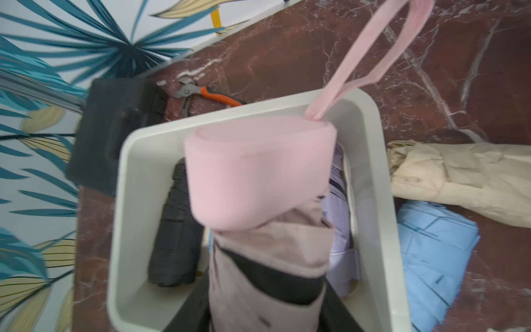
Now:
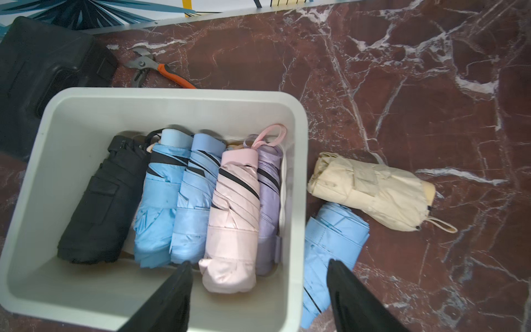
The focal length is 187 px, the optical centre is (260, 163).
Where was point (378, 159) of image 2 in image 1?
[472, 137]
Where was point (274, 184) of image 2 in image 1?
[338, 189]
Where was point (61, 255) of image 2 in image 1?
[151, 280]
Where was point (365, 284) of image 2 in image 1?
[481, 299]
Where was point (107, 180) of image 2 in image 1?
[176, 207]
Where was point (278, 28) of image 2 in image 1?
[311, 15]
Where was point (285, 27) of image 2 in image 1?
[320, 12]
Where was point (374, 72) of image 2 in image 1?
[445, 28]
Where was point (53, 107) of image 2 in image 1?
[127, 149]
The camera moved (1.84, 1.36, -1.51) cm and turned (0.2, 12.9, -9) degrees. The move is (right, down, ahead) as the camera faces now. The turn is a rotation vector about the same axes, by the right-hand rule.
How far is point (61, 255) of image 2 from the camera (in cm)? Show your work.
Match in image 1: (151, 280)
Lens distortion: small, but non-square pixels can throw off triangulation
Depth by eye: about 21.4 cm
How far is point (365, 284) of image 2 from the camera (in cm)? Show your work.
Match in image 1: (481, 299)
Lens distortion: small, but non-square pixels can throw off triangulation
Depth by eye: about 27.8 cm
